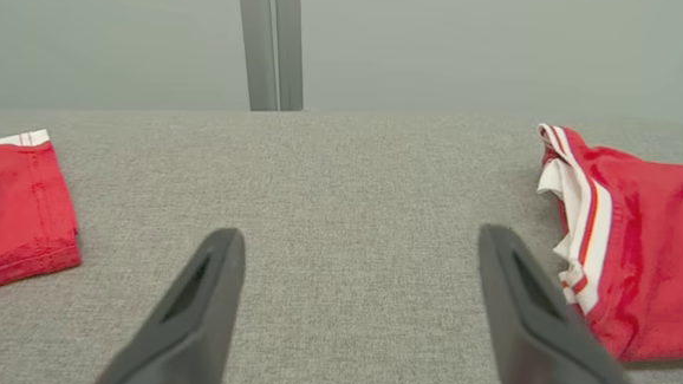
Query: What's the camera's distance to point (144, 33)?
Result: It's 75 centimetres away.
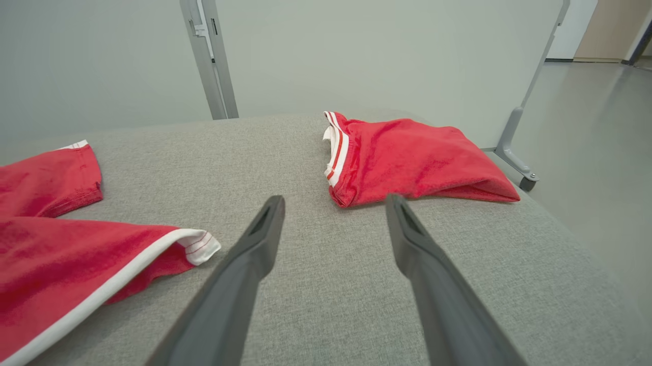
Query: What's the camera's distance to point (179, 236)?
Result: It's 18 centimetres away.
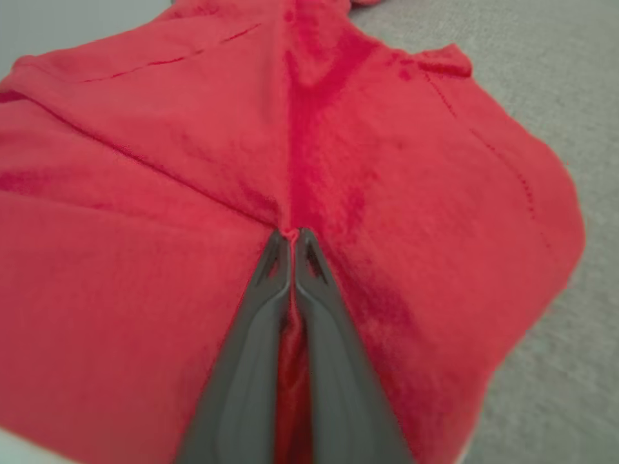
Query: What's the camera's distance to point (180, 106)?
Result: It's 13 centimetres away.
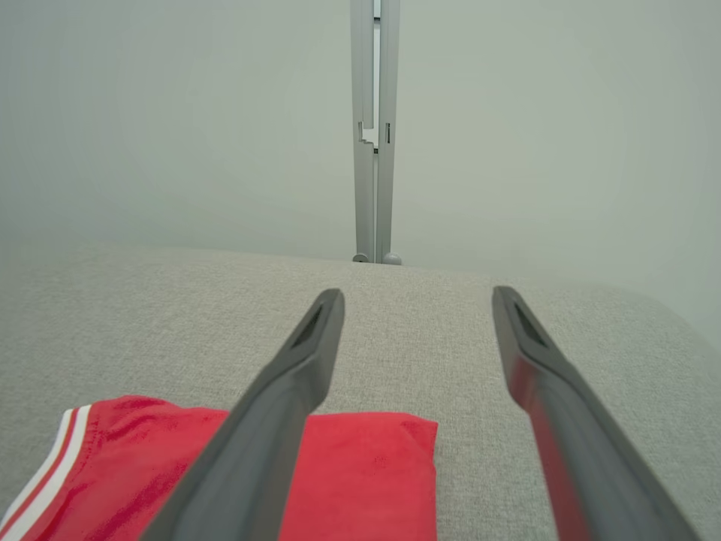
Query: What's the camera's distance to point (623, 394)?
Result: It's 28 centimetres away.
